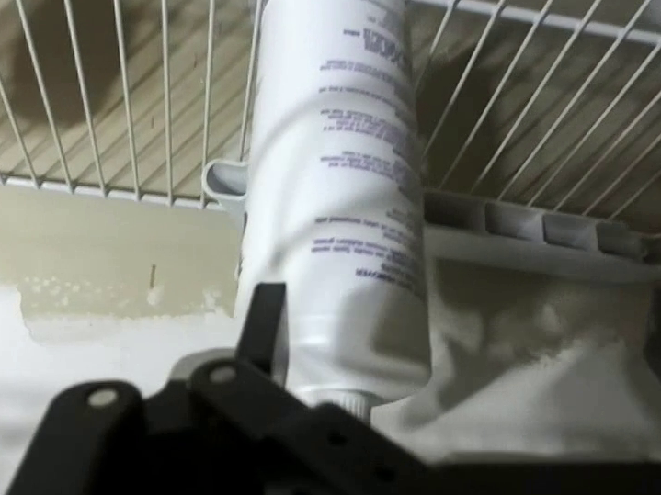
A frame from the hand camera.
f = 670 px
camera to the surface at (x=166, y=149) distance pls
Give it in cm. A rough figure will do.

59 cm.

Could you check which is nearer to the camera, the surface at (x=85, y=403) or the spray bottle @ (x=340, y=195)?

The surface at (x=85, y=403).

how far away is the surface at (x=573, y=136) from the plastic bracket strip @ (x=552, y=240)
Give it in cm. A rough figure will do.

22 cm.

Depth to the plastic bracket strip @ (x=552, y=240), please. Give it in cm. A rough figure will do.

53 cm.

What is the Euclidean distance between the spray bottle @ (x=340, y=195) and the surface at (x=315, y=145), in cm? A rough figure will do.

3 cm.

